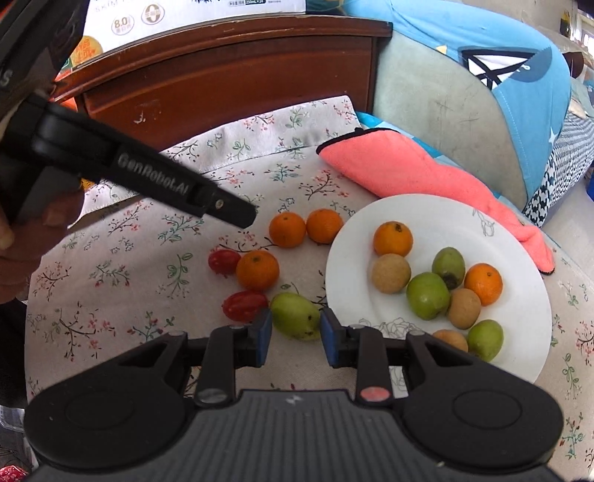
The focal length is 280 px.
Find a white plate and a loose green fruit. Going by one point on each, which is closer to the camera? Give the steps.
White plate: at (501, 237), depth ≈ 21.4 cm
Loose green fruit: at (295, 315), depth ≈ 13.8 cm
Comparison: 13.8 < 21.4
Closer to the camera: loose green fruit
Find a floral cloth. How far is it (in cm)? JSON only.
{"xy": [149, 260], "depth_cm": 23.1}
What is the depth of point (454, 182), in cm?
25.6
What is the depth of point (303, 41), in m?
0.305
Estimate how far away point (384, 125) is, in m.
0.401
